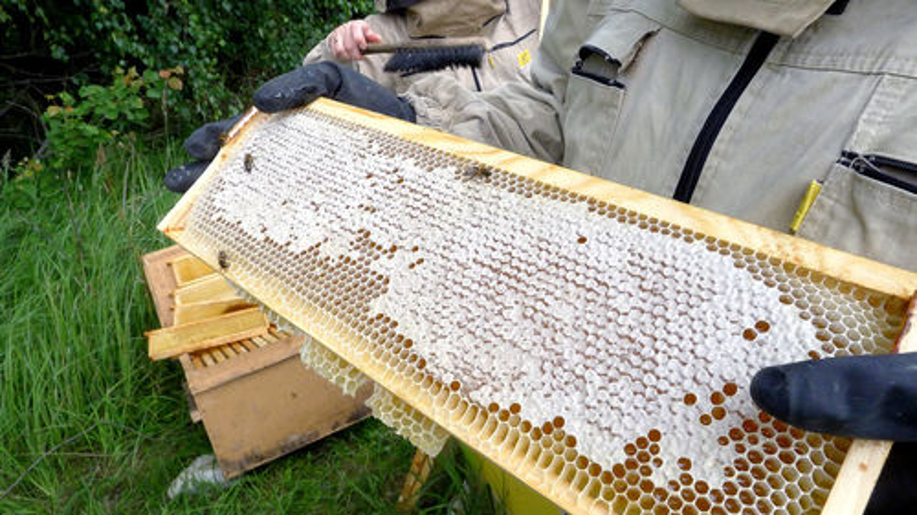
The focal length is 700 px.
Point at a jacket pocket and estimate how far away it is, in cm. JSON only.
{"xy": [600, 87], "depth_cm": 64.0}
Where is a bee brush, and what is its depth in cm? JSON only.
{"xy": [430, 54], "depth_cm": 130.6}
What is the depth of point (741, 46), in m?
0.571
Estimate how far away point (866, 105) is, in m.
0.508
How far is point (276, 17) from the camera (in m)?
1.796
